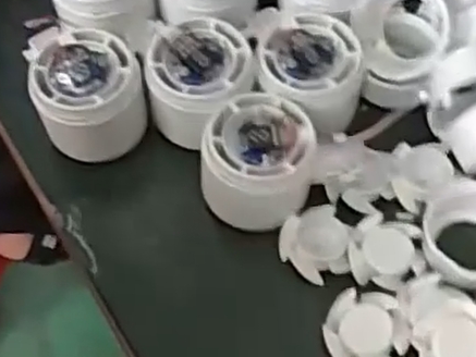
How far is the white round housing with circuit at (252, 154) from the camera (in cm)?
41.1
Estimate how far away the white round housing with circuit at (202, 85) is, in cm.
43.1
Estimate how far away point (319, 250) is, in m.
0.407
